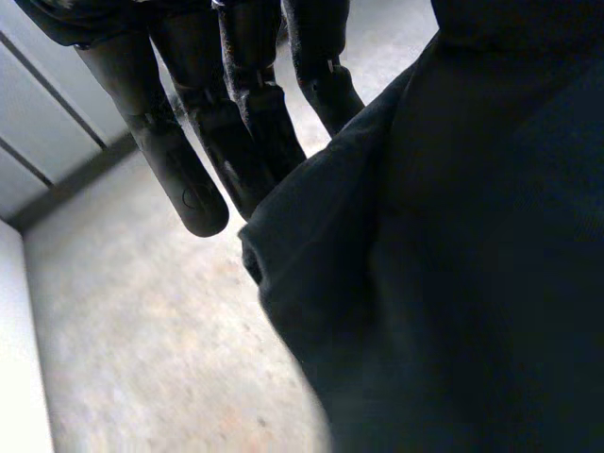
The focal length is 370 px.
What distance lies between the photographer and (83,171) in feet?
4.096

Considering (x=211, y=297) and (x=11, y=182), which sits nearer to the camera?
(x=211, y=297)

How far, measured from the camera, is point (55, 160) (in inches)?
46.46

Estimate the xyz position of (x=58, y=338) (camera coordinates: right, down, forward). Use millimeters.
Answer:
(-530, 236, 797)

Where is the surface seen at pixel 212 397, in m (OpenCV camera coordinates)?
(-0.140, 0.262, 0.574)

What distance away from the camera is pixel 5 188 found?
113.2cm

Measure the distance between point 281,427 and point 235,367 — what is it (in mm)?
129

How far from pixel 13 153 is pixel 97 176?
0.232 m

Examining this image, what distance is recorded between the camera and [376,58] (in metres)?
1.090

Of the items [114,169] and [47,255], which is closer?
[47,255]

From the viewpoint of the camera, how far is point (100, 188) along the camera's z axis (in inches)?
47.00

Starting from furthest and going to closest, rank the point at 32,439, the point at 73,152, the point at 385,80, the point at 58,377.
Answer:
the point at 73,152
the point at 385,80
the point at 58,377
the point at 32,439

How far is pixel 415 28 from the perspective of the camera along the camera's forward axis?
1116 mm

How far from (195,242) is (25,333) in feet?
1.362

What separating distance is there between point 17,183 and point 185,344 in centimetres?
90.7

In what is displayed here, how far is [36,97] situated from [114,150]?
0.858 ft

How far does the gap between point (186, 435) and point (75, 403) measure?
0.265 meters

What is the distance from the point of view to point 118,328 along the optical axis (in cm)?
75.0

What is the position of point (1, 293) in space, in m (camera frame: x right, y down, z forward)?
(-0.690, 0.147, 0.840)

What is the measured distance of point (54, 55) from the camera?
1059 millimetres

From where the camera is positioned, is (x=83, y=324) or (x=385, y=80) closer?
(x=83, y=324)

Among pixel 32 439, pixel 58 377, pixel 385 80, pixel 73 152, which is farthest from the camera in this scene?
pixel 73 152

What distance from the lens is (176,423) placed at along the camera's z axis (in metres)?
0.568
